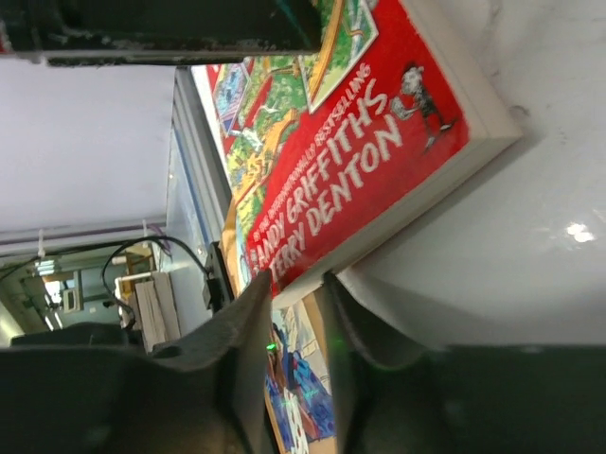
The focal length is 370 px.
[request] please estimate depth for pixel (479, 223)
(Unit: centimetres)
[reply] 9.5 cm.
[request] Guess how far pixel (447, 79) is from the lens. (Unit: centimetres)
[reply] 7.8 cm.
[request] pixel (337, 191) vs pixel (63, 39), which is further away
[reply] Pixel (337, 191).
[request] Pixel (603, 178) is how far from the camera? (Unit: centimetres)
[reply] 6.9 cm.
